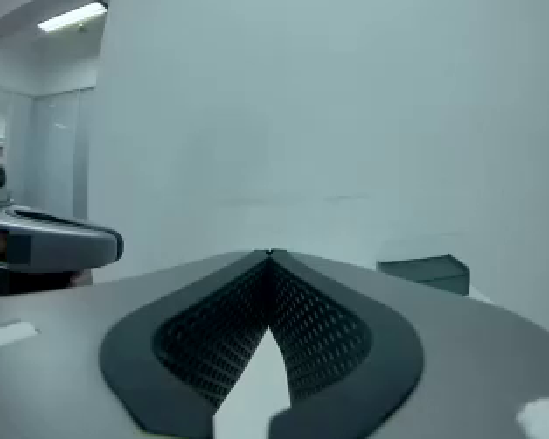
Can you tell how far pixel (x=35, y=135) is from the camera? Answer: Estimated at 293.9 centimeters.
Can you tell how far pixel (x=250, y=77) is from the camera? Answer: Estimated at 78.4 centimeters.
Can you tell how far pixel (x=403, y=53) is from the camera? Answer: Estimated at 68.5 centimeters.
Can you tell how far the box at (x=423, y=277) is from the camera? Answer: Estimated at 69.3 centimeters.
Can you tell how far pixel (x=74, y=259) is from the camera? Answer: Estimated at 16.0 centimeters.
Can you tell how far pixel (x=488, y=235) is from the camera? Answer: Estimated at 75.2 centimeters.
